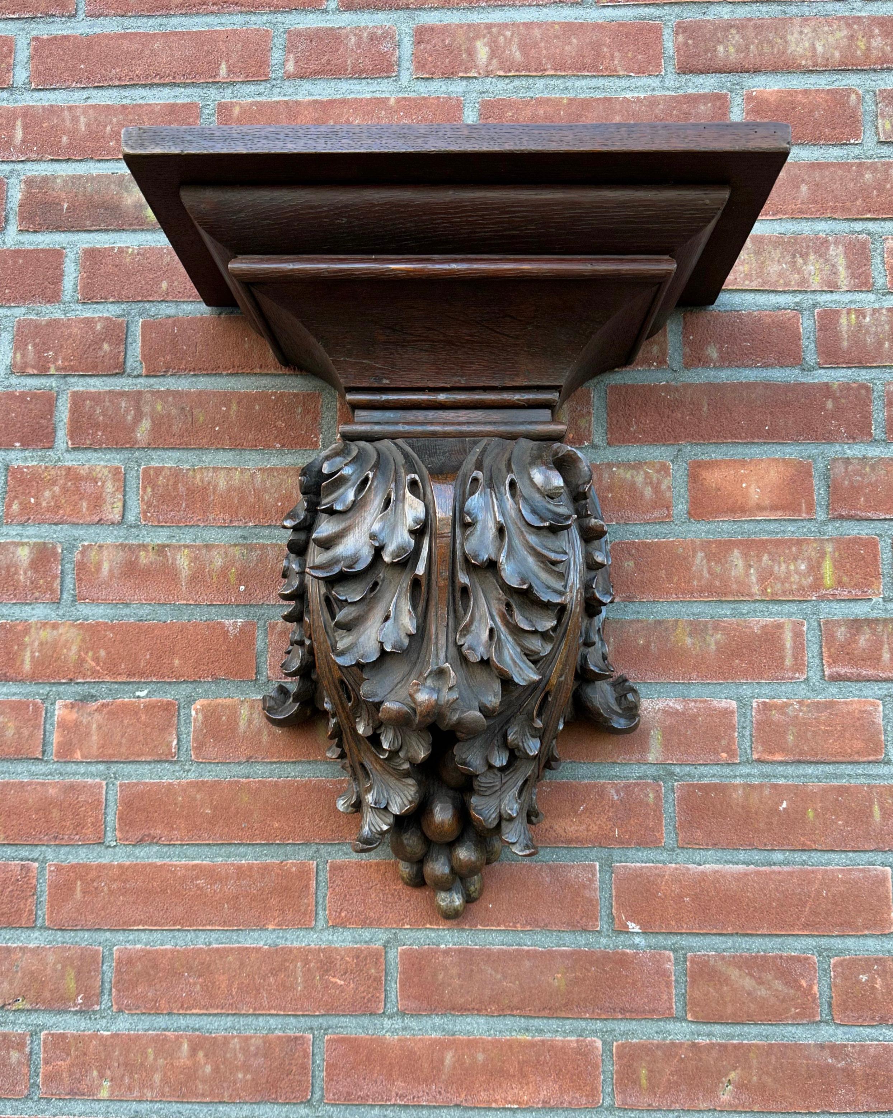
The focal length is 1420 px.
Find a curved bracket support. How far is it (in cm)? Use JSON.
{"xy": [449, 642], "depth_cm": 101.1}
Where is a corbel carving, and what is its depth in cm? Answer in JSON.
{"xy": [454, 427], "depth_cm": 106.5}
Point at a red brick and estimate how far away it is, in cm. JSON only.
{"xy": [462, 1071], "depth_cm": 109.2}
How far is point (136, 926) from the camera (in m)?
1.125
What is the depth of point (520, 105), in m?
1.193
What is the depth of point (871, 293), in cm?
118.1
